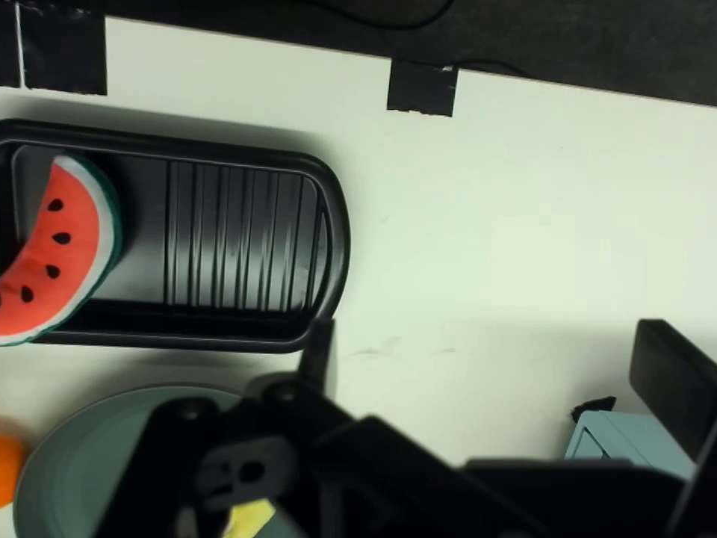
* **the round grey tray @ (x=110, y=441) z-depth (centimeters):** 45.1
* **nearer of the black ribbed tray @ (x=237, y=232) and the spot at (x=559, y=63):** black ribbed tray @ (x=237, y=232)
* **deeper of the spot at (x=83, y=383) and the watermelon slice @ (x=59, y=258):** spot at (x=83, y=383)
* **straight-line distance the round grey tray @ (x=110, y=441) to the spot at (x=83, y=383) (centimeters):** 5.4
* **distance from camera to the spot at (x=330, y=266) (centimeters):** 39.9
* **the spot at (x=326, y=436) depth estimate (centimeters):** 9.4
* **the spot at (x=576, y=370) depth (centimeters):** 49.6
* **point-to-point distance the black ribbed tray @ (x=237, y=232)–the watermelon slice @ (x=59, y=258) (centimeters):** 11.6
